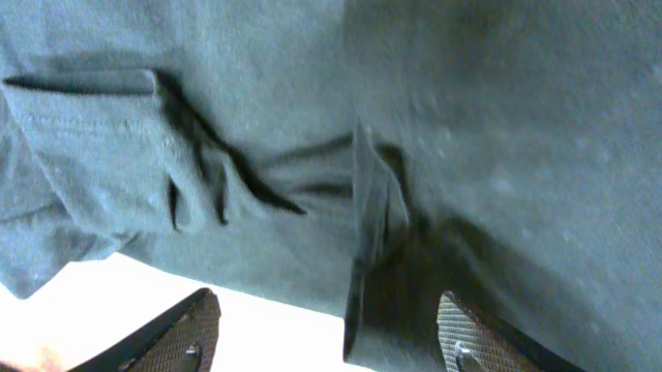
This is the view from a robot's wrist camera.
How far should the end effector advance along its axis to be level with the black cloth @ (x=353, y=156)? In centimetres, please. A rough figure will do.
The black cloth @ (x=353, y=156): 6 cm.

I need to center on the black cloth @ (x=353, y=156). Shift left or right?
The black cloth @ (x=353, y=156)? right.

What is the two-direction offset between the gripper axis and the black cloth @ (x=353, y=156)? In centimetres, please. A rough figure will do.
You'd move 1 cm to the right and 2 cm up.

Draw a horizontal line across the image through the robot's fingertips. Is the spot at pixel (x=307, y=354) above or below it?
The spot at pixel (x=307, y=354) appears below the robot's fingertips in the image.

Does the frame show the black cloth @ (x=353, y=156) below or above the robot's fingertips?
In the frame, the black cloth @ (x=353, y=156) is above the robot's fingertips.

